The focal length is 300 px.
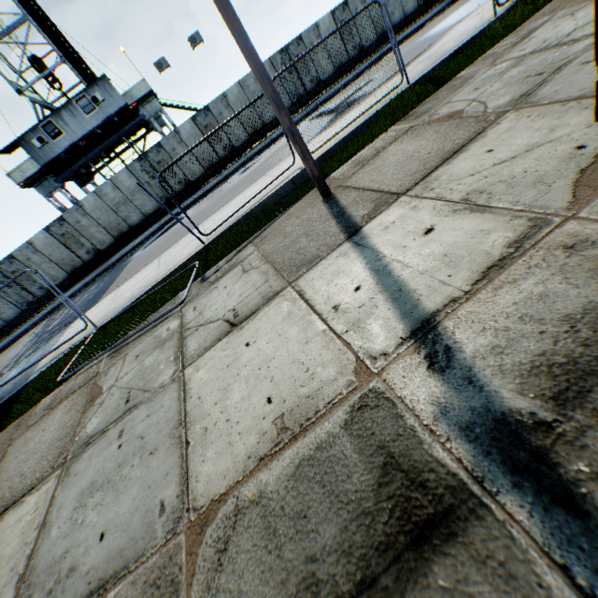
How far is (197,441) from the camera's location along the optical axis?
2.96m

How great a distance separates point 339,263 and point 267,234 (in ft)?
8.85

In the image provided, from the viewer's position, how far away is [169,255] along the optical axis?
9.98 meters

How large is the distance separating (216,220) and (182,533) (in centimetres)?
892

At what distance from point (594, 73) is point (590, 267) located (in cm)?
361

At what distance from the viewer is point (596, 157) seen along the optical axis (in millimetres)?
2770

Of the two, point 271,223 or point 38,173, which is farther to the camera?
point 38,173

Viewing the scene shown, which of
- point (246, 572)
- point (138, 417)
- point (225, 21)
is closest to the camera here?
point (246, 572)

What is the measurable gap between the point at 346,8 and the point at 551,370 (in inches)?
1003

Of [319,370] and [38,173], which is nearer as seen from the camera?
[319,370]

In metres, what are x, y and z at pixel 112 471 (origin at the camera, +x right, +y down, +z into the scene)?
(-2.09, 1.94, 3.36)

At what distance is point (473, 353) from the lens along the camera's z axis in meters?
2.09

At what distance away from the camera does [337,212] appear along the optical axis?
505 cm

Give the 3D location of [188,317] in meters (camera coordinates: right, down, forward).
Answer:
(-1.98, 0.33, 5.34)

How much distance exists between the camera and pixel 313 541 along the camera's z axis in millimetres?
1806

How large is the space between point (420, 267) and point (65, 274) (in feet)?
75.1

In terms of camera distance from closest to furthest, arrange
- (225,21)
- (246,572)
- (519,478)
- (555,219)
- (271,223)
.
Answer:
(519,478)
(246,572)
(555,219)
(225,21)
(271,223)

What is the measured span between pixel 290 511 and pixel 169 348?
3.56 meters

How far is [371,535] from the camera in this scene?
5.49ft

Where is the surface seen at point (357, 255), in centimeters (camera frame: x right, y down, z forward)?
(74, -55, 378)

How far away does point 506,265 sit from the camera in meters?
2.46

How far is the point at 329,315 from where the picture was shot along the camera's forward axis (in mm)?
3242

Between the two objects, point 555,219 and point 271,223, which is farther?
point 271,223
